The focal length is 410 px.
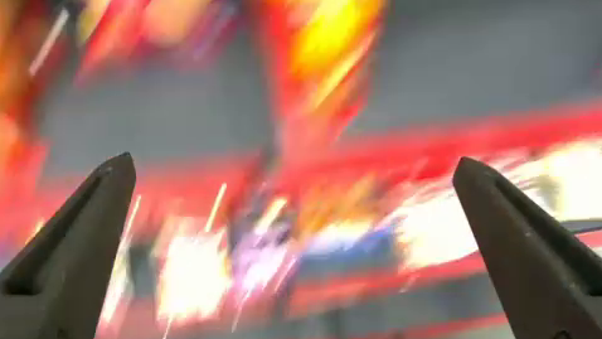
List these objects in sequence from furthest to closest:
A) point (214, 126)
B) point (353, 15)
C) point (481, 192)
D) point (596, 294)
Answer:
point (214, 126) → point (353, 15) → point (481, 192) → point (596, 294)

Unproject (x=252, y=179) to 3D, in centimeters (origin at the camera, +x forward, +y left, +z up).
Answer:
(37.8, 4.5, -0.9)

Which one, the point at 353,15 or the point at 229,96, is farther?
the point at 229,96

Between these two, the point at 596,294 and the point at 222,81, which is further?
the point at 222,81

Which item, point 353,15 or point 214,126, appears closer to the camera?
point 353,15

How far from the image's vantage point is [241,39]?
1.504 feet

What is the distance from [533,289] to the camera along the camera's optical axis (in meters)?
0.093

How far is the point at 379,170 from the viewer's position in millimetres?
387

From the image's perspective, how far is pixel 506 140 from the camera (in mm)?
395

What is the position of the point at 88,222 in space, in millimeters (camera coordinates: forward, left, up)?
(91, 49, -12)

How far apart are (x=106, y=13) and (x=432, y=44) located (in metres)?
0.346

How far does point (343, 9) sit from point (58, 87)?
325 millimetres

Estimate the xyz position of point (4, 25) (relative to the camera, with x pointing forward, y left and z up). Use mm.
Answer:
(390, 292, 142)

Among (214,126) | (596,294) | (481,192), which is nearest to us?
(596,294)

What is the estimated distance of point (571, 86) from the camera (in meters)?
0.406

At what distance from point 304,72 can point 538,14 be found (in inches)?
11.34

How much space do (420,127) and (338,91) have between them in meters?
0.087

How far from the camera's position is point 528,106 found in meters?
0.393

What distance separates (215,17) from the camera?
18.12 inches

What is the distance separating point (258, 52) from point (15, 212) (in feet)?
0.957

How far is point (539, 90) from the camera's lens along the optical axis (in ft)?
1.326

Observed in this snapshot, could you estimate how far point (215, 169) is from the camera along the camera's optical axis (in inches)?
14.45

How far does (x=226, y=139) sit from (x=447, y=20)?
0.274 meters
